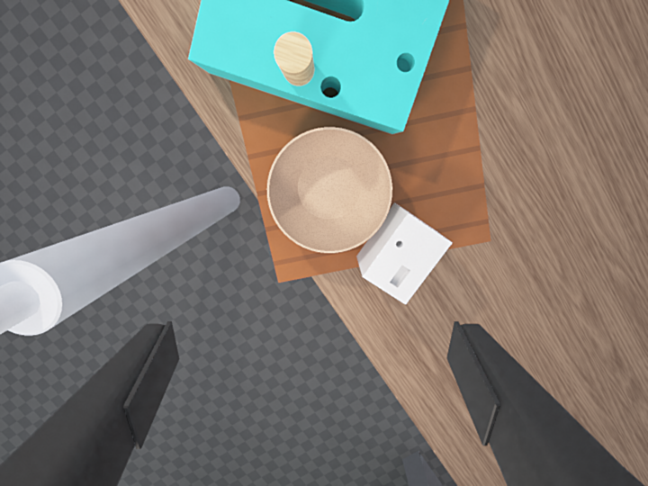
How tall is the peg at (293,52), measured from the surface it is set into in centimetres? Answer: 5.9
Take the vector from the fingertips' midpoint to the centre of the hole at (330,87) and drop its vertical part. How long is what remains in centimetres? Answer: 11.9
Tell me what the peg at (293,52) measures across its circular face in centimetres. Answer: 2.8
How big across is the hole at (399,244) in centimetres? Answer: 0.7
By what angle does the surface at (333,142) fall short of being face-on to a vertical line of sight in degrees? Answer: 53
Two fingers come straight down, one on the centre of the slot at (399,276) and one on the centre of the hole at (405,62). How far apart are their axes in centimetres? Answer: 19.2
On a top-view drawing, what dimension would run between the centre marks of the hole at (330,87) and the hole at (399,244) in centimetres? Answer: 15.4
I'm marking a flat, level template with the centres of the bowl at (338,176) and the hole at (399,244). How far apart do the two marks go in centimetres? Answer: 7.9
